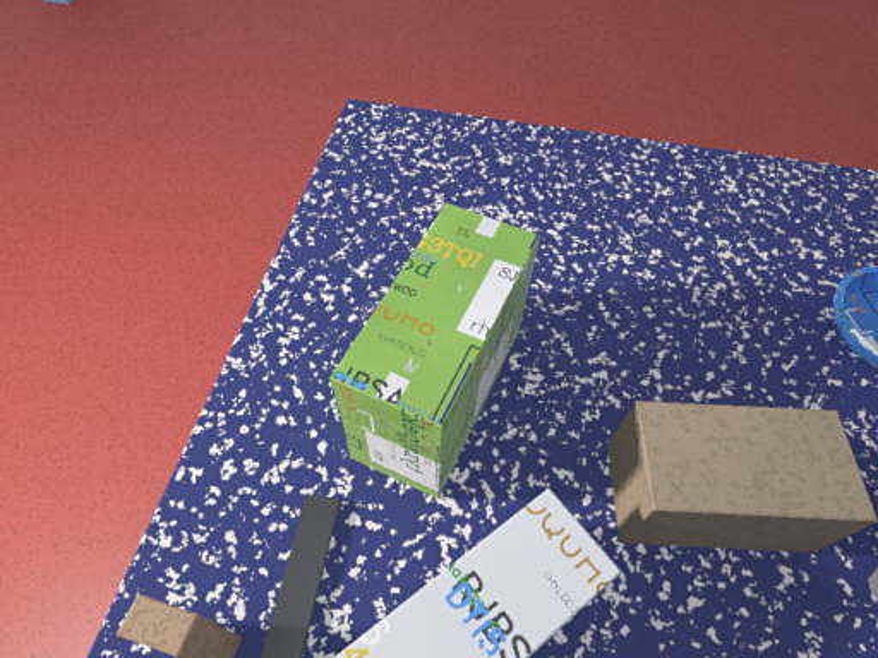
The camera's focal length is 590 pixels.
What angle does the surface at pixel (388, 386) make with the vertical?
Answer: 90°
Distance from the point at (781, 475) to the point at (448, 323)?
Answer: 154 millimeters
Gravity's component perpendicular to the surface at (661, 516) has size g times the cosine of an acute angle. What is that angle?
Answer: 88°
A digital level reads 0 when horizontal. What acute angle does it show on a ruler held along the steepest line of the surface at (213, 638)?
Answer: 90°
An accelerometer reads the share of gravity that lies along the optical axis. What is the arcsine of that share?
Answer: 56°
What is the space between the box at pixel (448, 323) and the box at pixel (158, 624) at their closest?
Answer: 92 millimeters
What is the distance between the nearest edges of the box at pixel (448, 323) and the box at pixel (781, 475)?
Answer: 68 millimeters
